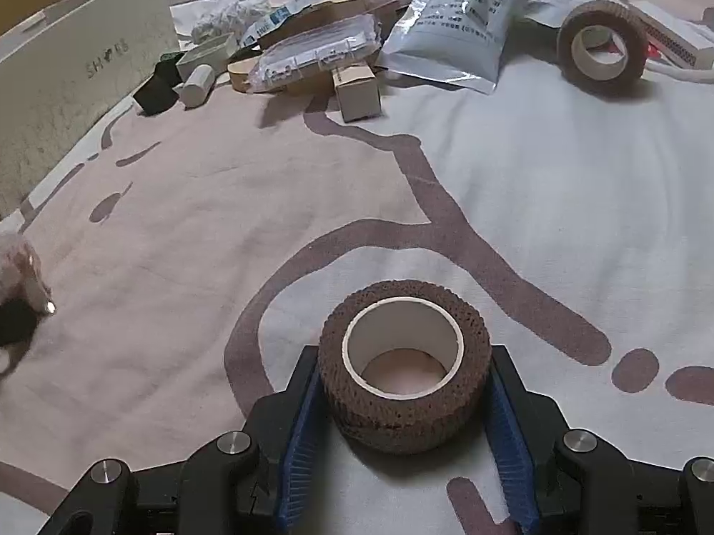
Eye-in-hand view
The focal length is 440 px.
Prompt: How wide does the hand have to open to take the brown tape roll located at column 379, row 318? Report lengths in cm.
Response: About 3.9 cm across.

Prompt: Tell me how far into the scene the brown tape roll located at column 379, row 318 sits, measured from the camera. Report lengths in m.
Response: I'd say 0.111 m.

